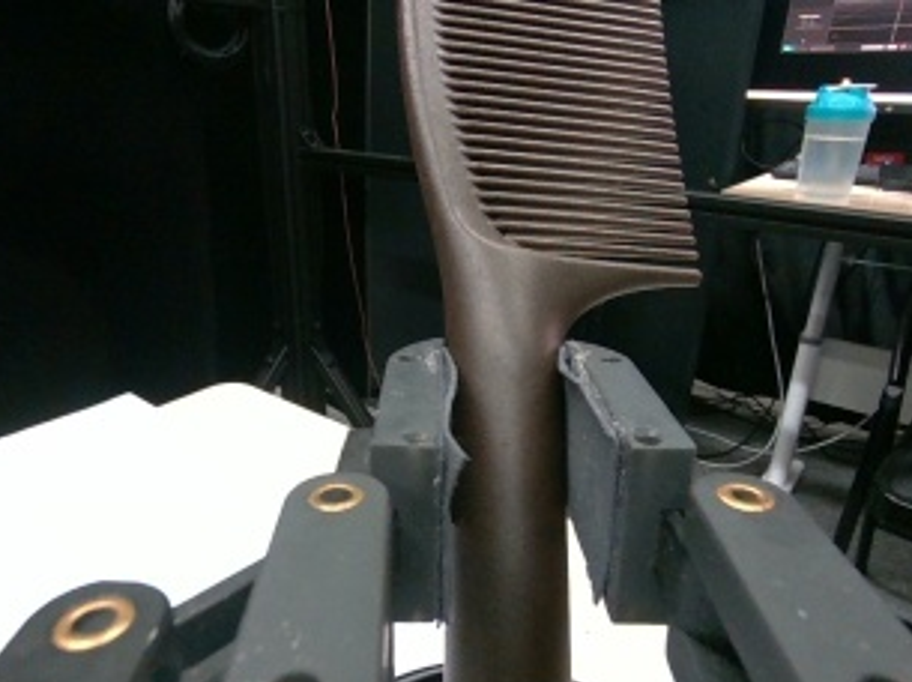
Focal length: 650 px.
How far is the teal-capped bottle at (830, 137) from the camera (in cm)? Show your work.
Real size ≈ 8.3 cm
Edge pixels: (806, 129), (863, 148)
Size in pixels = √((863 - 806)² + (148 - 129)²) = 60 px
Distance = focal length × real size / size in pixels = 650 × 8.3 / 60 = 89.9 cm
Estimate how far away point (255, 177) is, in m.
1.481
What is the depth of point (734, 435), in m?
1.790
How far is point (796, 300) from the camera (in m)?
1.556
